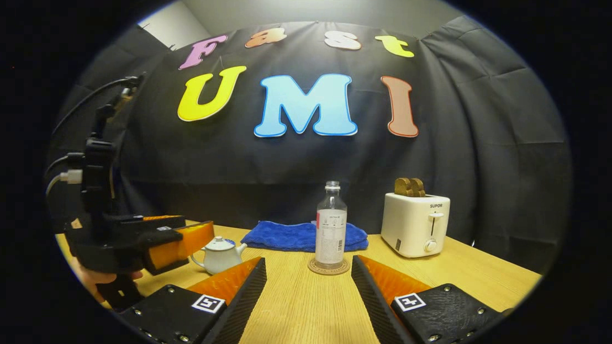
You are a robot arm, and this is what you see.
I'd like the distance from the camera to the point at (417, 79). Roughly 57 cm
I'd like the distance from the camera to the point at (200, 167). Roughly 56 cm
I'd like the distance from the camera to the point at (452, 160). Roughly 52 cm
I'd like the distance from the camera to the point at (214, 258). Roughly 23 cm
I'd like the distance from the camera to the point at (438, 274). Roughly 21 cm
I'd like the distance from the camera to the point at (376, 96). Roughly 57 cm
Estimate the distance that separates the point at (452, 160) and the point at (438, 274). Roughly 54 cm
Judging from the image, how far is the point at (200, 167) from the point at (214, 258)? Roughly 45 cm
